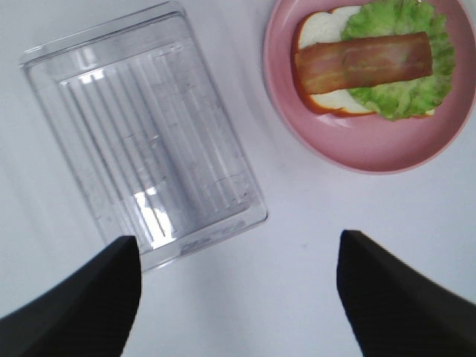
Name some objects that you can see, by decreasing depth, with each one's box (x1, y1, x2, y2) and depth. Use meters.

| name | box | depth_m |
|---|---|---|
| pink plate | [263, 0, 476, 173] | 0.364 |
| green lettuce leaf | [341, 0, 455, 120] | 0.343 |
| white bread slice | [293, 6, 373, 117] | 0.338 |
| clear plastic tray | [20, 2, 266, 271] | 0.338 |
| bacon strip | [295, 32, 432, 94] | 0.331 |

